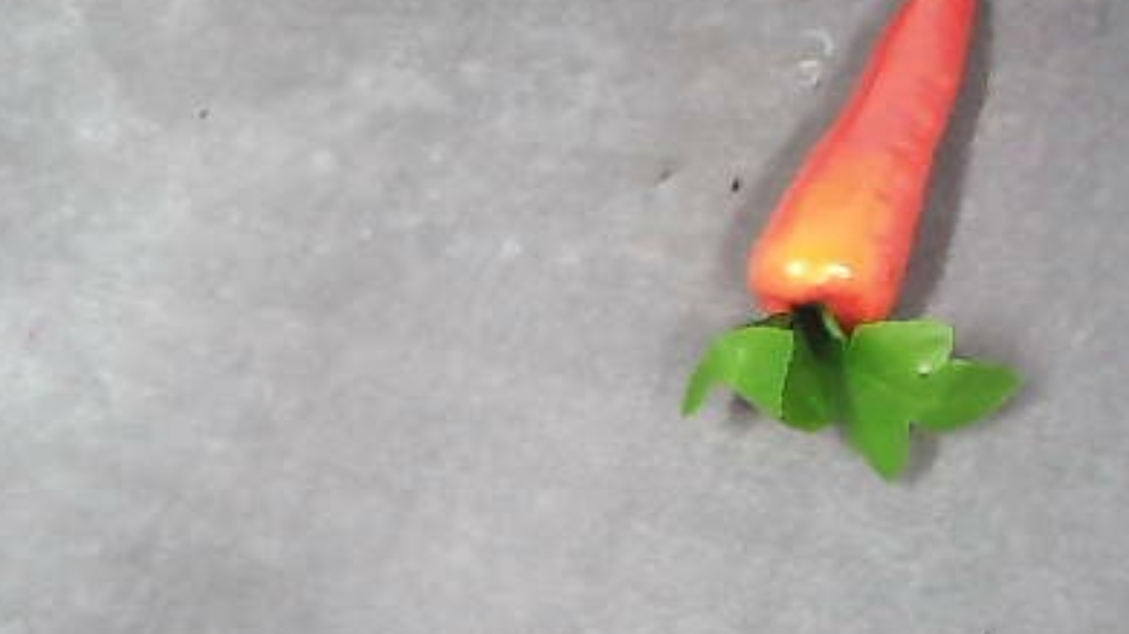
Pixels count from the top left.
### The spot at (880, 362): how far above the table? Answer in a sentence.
It's 0.031 metres up.

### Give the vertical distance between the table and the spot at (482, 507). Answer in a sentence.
It's 0.000 metres up.

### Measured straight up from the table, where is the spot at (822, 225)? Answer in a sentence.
It's 0.034 metres up.

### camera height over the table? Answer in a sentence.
The camera is at 0.348 metres.

